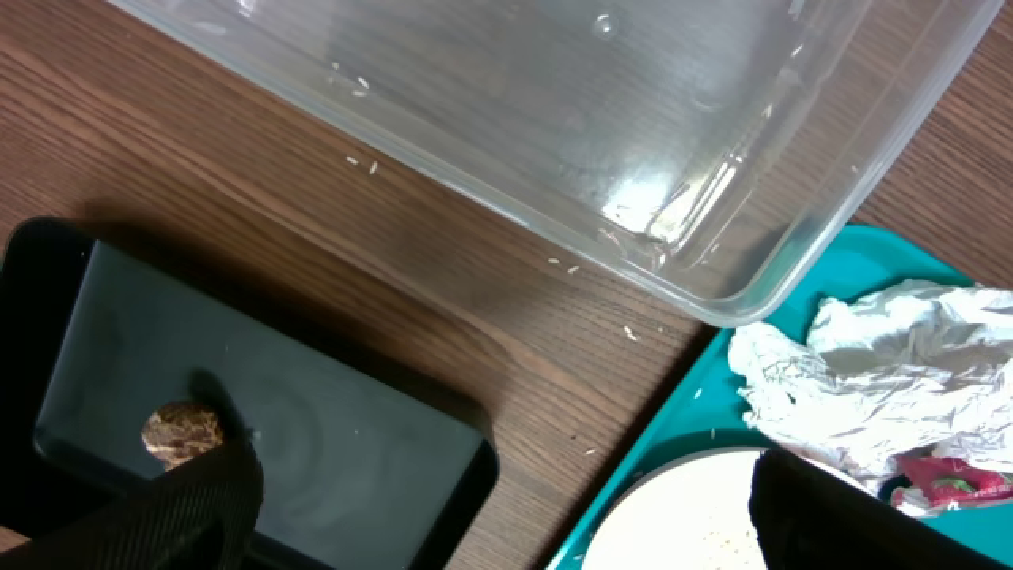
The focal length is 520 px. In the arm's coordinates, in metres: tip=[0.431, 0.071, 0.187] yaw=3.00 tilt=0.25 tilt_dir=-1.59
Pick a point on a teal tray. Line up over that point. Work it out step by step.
Teal tray: pixel (871, 260)
Going straight down, the gripper lands at: (516, 274)
Gap right in the image ~ 0.184 m
Gap up in the image ~ 0.013 m
Image right, in the arm's axes = (cos(yaw), sin(yaw)) = (cos(3.00), sin(3.00)) = (-0.990, 0.141)
Image up, in the arm's axes = (-sin(yaw), cos(yaw)) = (-0.141, -0.990)
Move = gap right * image right + gap up * image up = 0.184 * (-0.990, 0.141) + 0.013 * (-0.141, -0.990) = (-0.184, 0.013) m
Target = tip + move = (0.431, 0.071) + (-0.184, 0.013) = (0.247, 0.084) m
Distance to move = sqrt((-0.184)**2 + 0.013**2) = 0.184 m
Lined up to begin with (within 0.02 m)? 0.184 >= 0.02, so no
